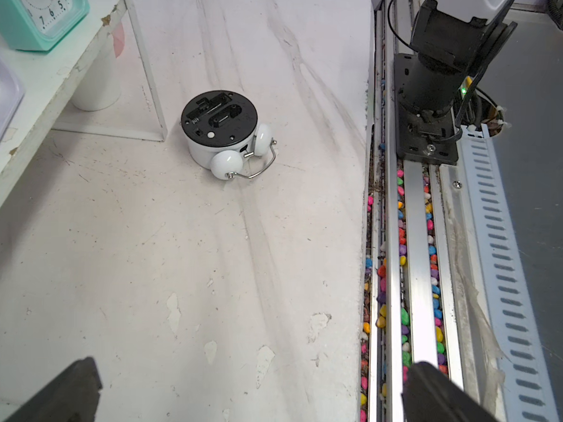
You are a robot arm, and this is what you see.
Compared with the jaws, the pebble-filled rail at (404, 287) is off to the right.
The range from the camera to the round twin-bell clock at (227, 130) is 35.5 centimetres.
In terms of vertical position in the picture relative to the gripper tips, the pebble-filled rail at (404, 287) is further up.
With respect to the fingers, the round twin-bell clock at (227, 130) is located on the left.
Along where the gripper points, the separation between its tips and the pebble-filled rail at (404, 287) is 18.4 centimetres.
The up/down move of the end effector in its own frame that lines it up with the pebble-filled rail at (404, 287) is 12.9 centimetres down.
